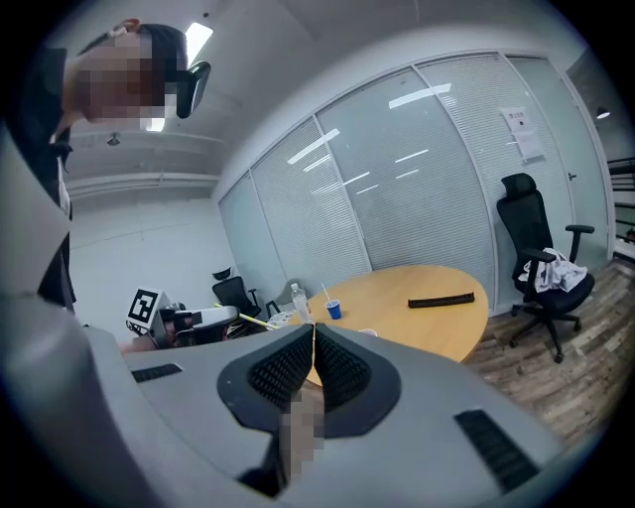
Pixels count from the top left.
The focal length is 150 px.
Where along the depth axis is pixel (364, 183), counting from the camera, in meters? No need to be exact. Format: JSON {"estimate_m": 1.2}
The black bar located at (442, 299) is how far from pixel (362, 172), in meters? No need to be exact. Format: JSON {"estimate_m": 1.1}
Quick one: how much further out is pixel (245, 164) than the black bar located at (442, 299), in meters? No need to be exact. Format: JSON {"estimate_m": 1.4}
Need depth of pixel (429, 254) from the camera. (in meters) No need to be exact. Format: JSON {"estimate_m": 1.1}
